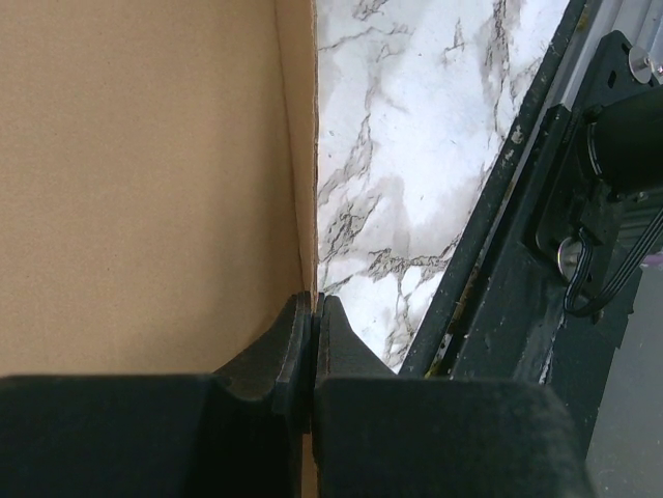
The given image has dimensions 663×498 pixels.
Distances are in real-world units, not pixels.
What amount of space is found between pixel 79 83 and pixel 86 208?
0.05 metres

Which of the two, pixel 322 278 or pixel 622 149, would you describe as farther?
pixel 622 149

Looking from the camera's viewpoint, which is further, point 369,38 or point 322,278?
point 369,38

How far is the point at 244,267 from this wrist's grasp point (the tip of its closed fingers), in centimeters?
3.9

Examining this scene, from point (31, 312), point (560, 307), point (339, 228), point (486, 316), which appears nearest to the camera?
point (31, 312)

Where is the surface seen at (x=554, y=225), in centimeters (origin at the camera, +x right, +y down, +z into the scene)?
(13.7, -1.8, 25.2)

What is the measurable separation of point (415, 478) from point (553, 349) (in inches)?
10.14

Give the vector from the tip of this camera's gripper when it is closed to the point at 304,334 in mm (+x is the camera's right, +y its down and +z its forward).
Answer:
(-1, 2, -43)

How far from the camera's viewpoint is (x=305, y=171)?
184mm

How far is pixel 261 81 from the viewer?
17.7 cm

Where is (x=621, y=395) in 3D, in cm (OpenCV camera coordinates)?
(19.6, 9.7, 27.5)

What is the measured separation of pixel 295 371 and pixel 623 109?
276mm

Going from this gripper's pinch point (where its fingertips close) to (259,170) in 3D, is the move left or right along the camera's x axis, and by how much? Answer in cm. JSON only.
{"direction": "left", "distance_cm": 2.6}

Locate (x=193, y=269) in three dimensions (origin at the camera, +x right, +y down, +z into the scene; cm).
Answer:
(-5.6, 0.6, 16.0)

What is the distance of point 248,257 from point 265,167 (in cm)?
4.0

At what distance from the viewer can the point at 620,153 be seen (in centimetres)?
24.8

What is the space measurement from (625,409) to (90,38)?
1.205 feet

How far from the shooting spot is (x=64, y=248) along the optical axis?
0.14 metres

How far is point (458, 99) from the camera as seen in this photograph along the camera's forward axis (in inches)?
9.23

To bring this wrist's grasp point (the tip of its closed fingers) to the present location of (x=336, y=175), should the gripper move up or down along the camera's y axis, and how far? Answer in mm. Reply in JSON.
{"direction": "up", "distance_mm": 56}

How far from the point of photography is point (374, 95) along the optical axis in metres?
0.21

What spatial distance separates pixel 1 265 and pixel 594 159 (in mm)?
314

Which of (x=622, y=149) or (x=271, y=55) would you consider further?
(x=622, y=149)

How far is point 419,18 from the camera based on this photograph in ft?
0.74

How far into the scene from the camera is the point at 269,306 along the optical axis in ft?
0.56

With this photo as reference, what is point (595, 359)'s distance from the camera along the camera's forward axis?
0.871 ft

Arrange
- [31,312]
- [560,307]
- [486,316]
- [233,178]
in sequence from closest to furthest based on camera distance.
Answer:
[31,312]
[233,178]
[486,316]
[560,307]
